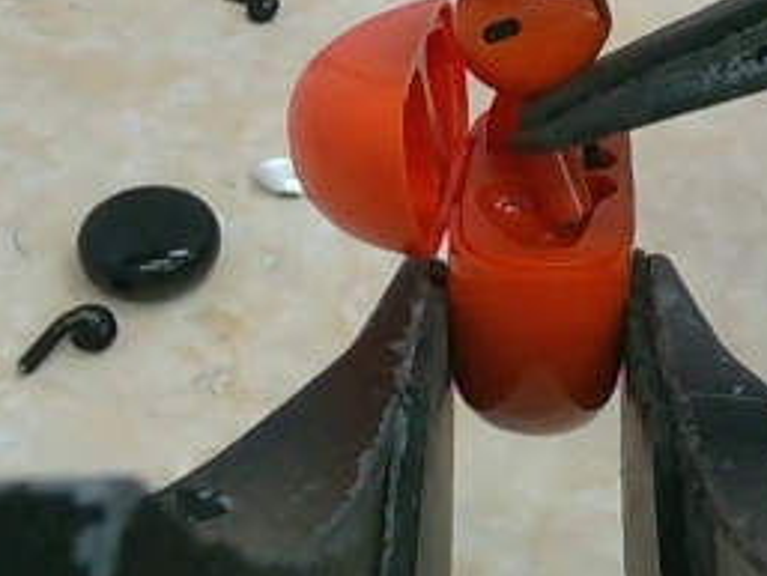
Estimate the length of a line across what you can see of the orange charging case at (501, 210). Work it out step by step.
Physical size ≈ 4.7 cm
Edge pixels: (359, 25), (619, 363)
Size in pixels = √((619 − 359)² + (363 − 25)²) = 426 px
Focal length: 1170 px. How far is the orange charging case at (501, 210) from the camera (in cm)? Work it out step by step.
Depth = focal length × physical size / size in pixels = 1170 × 4.7 / 426 = 12.9 cm
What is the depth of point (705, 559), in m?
0.072
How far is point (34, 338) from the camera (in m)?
0.390
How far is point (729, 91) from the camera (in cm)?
11.2
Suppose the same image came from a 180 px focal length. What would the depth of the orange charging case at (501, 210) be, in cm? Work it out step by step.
Depth = focal length × physical size / size in pixels = 180 × 4.7 / 426 = 2.0 cm
